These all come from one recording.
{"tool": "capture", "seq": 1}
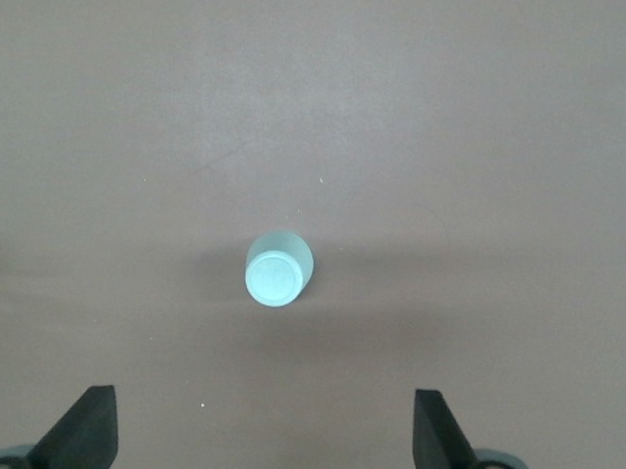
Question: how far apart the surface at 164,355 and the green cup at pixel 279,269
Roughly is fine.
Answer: 0.21 metres.

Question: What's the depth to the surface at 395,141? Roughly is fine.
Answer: 0.56 metres.

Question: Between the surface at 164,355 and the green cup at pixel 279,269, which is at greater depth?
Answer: The surface at 164,355.

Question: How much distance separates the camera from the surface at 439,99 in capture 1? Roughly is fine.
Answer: 0.55 metres.

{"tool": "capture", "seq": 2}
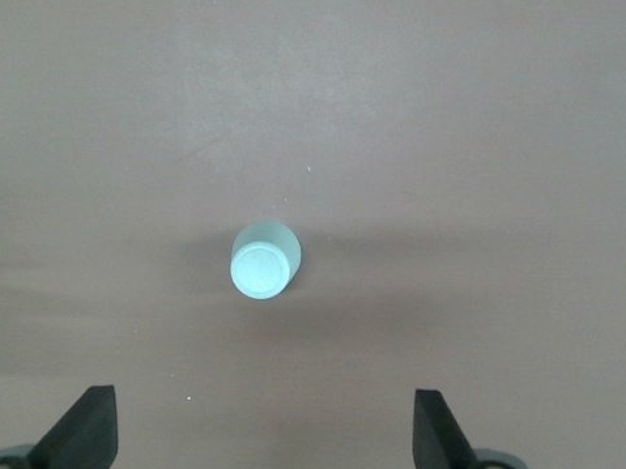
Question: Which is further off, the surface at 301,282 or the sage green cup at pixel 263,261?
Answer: The surface at 301,282.

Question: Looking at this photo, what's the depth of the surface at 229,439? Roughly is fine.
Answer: 0.60 metres.

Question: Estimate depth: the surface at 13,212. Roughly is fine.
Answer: 0.55 metres.

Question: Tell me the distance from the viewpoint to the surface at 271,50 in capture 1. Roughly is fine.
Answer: 0.55 metres.

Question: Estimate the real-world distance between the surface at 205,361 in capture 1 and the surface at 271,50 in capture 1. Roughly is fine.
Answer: 0.36 metres.

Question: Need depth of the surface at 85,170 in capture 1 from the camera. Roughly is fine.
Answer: 0.57 metres.

